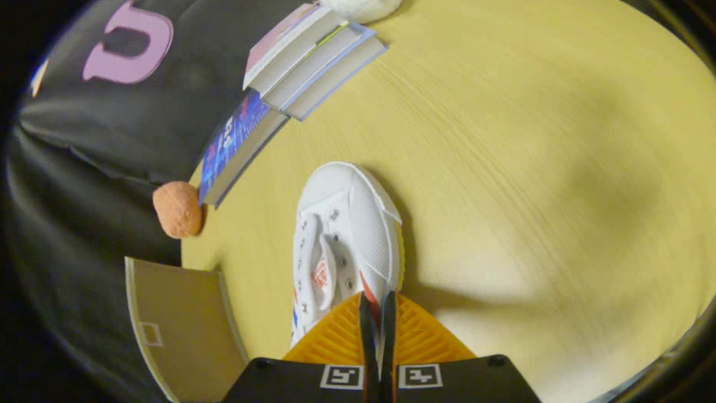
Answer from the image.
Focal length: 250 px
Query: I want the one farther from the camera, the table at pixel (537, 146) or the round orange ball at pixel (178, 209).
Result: the round orange ball
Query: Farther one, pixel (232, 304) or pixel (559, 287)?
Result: pixel (232, 304)
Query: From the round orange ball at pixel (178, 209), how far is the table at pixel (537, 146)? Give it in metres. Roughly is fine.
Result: Best guess: 0.60 meters.
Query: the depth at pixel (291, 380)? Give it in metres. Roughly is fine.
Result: Roughly 0.06 meters.
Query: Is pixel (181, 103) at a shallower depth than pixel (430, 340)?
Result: nope
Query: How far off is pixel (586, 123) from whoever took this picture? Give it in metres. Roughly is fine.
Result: Close to 0.12 meters.
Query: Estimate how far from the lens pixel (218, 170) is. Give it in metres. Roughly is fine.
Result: It's 0.40 meters away.
